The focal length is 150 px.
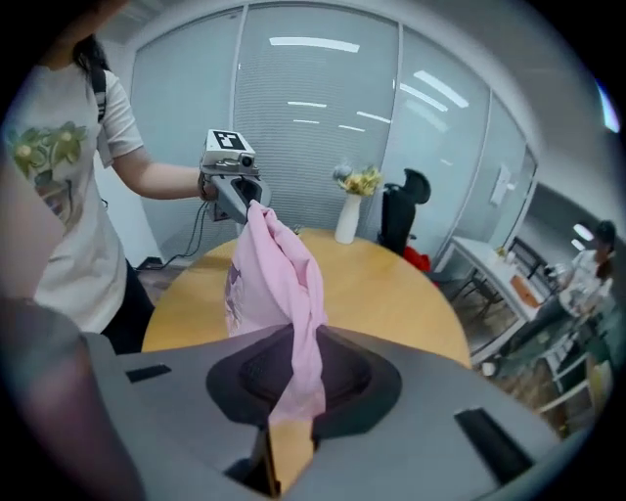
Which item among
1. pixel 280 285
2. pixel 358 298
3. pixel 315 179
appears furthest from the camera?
pixel 315 179

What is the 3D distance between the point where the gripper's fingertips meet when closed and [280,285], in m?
0.036

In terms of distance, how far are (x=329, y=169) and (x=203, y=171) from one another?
3.152 feet

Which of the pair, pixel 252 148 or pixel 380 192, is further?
pixel 380 192

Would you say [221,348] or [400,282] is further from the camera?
[400,282]

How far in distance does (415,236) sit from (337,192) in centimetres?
84.5

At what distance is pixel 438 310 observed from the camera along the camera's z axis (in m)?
0.407

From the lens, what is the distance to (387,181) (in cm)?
99.0

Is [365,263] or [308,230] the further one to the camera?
[308,230]

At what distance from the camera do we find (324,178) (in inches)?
39.54

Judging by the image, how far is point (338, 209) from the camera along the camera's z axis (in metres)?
1.140

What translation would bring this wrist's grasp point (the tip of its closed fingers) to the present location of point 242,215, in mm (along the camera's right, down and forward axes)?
(-82, -102, 75)

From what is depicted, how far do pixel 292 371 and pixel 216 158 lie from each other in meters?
0.296

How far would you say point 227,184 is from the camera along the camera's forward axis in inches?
7.70

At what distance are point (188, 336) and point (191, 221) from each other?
1141 mm

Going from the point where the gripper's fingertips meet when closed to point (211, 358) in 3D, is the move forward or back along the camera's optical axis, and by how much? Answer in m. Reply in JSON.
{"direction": "back", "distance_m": 0.054}

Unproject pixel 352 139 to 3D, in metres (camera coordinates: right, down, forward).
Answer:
(0.291, -0.774, 0.839)

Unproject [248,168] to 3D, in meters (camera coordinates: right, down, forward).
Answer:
(-0.105, -0.146, 0.225)

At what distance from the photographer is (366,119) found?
2.473ft

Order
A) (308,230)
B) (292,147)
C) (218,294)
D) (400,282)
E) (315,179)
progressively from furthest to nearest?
(315,179) → (292,147) → (308,230) → (400,282) → (218,294)

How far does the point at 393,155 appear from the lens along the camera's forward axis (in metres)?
0.875

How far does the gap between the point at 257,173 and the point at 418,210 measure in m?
1.413

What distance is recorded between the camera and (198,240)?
3.714 ft

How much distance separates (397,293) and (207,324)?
581mm

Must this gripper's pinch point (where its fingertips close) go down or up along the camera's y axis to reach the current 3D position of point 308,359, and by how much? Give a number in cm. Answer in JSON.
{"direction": "down", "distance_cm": 3.3}

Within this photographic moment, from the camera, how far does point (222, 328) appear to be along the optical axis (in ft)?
0.976

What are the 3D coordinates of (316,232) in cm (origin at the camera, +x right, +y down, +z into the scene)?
(3.4, -10.7, 75.6)
